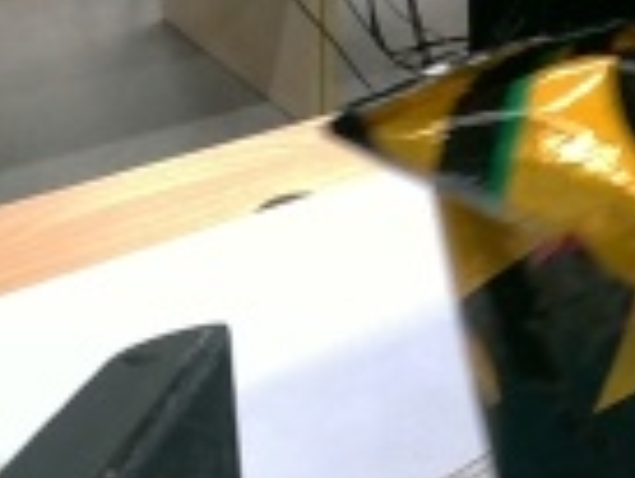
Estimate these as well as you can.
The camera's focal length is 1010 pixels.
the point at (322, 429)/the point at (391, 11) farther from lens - The point at (391, 11)
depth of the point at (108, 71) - 1.98 m
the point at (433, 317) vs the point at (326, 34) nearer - The point at (433, 317)
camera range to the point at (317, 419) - 0.34 m
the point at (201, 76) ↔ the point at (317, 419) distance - 1.68 m
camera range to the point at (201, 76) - 1.97 m
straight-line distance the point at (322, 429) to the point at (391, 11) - 1.63 m
